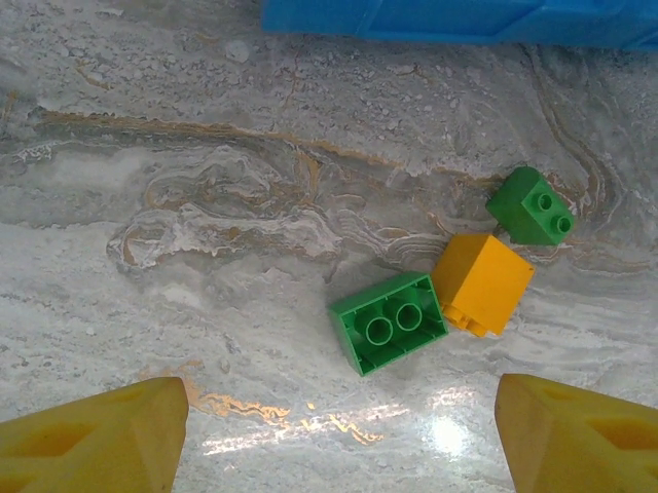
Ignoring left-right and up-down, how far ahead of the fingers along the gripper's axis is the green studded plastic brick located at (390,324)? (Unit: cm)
8.5cm more.
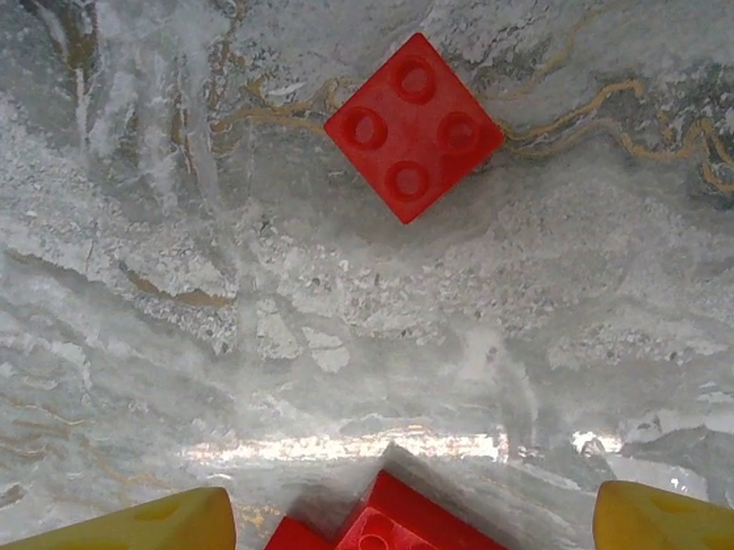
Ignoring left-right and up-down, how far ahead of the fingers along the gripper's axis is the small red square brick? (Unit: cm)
5.6cm more.
